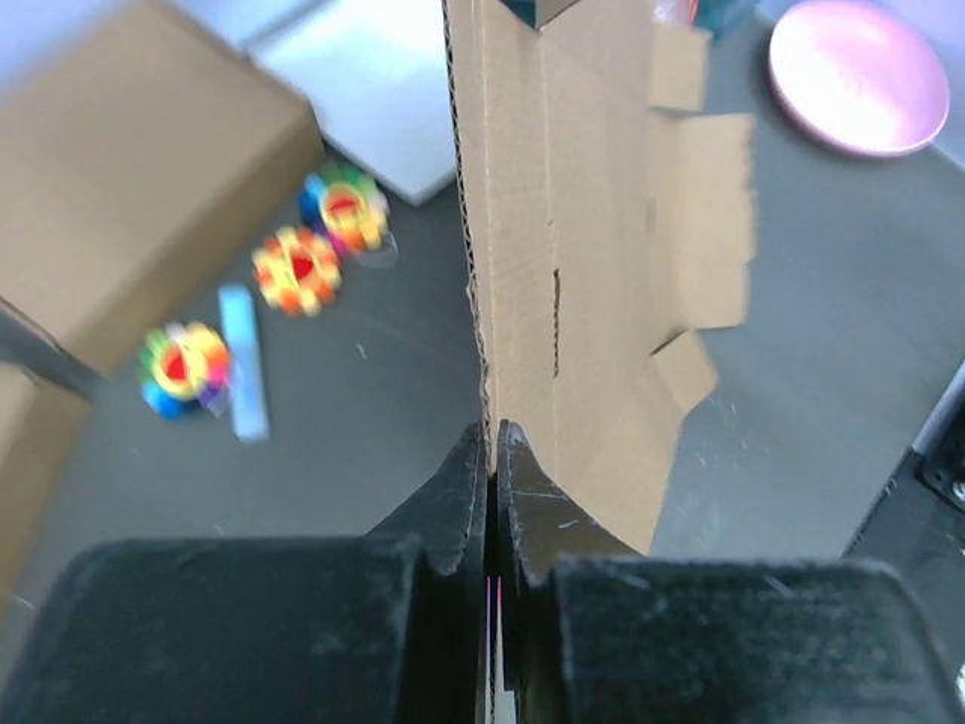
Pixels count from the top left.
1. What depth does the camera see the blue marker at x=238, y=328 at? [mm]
approximately 456 millimetres
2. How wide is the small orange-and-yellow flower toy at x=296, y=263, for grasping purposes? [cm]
approximately 6.5 centimetres
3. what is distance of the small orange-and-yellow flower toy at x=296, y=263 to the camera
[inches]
approximately 18.7 inches
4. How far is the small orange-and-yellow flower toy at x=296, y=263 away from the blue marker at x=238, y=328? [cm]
approximately 6.9 centimetres
